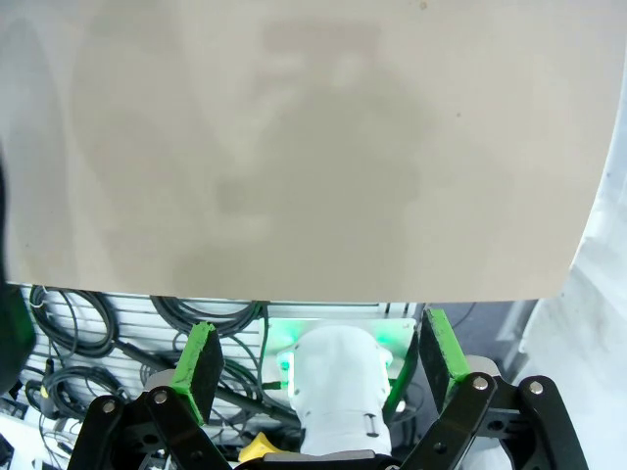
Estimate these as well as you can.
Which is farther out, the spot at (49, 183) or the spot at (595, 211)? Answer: the spot at (595, 211)
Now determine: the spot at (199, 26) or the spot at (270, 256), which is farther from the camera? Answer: the spot at (270, 256)
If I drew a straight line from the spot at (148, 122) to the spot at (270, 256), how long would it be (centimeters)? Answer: 15.0cm
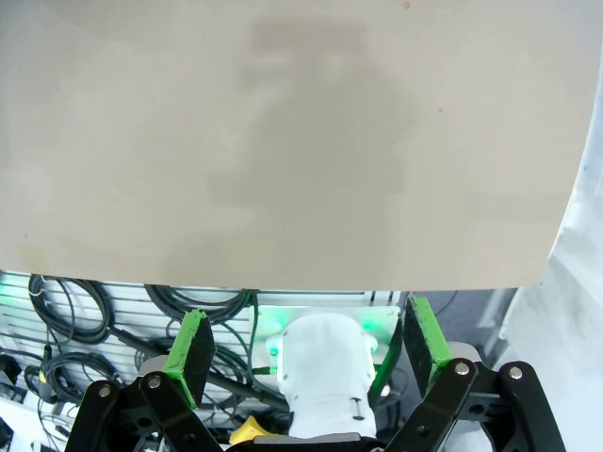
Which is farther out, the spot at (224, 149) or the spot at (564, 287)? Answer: the spot at (564, 287)
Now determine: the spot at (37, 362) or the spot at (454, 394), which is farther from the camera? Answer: the spot at (37, 362)
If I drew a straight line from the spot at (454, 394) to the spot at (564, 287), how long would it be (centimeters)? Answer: 149.9cm
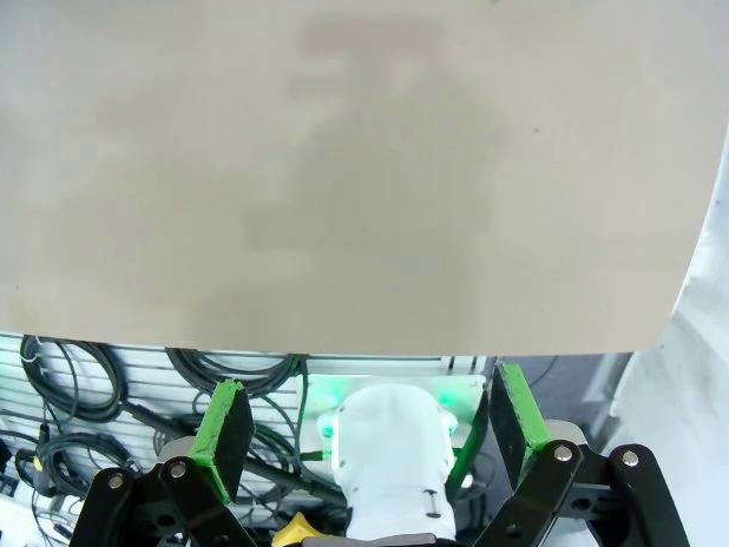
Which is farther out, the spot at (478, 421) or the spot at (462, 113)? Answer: the spot at (478, 421)
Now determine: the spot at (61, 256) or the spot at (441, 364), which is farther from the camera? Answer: the spot at (441, 364)
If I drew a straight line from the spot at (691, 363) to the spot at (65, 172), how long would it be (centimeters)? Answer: 161.1cm
